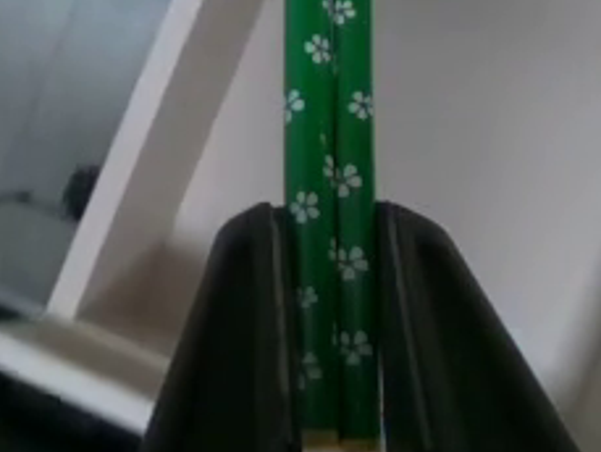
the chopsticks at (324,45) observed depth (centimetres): 13
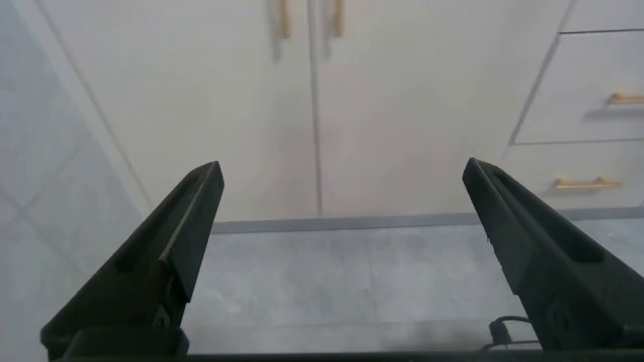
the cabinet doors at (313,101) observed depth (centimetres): 59
